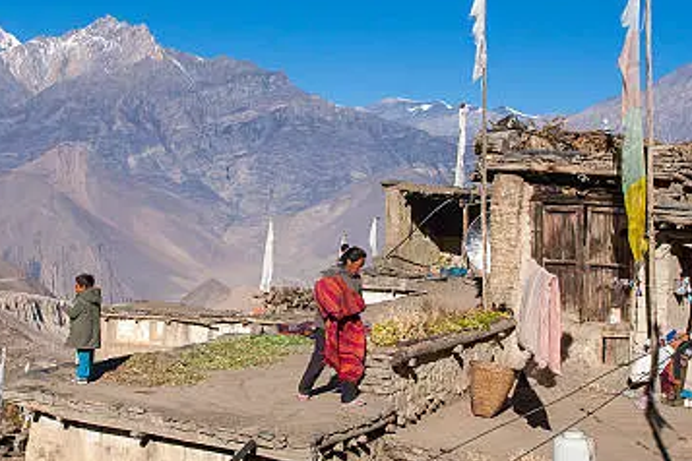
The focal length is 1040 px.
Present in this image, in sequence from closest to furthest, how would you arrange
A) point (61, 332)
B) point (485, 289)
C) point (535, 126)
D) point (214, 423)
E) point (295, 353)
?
point (214, 423)
point (295, 353)
point (485, 289)
point (535, 126)
point (61, 332)

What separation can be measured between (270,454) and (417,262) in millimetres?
18273

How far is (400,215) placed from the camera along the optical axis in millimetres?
27184

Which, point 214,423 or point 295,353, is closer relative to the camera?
point 214,423

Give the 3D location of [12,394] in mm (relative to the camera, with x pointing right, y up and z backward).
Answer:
(-3540, -1740, -10916)

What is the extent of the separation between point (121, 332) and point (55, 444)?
12.4 meters

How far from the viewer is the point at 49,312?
77751 millimetres

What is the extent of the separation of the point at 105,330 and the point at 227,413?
13531mm

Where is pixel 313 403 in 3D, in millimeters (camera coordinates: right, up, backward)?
(-362, -1889, -11362)

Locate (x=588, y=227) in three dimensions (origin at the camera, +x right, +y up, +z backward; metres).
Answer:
(4.17, 0.05, -18.22)

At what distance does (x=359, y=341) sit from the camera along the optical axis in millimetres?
11438

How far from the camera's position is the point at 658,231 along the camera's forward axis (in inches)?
674

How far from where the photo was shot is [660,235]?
17.2 meters

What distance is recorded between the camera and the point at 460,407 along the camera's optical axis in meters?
14.6

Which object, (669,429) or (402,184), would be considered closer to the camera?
(669,429)

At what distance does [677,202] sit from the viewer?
55.9ft

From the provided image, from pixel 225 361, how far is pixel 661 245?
25.4 feet

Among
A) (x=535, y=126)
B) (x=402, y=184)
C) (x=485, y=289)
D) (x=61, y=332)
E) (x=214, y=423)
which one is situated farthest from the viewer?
(x=61, y=332)

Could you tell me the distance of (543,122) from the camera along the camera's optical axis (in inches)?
824

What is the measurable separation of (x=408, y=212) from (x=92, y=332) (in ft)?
54.1

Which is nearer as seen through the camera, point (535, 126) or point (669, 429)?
point (669, 429)

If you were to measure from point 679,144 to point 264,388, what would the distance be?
10.4 m

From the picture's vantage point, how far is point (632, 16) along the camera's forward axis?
15605mm
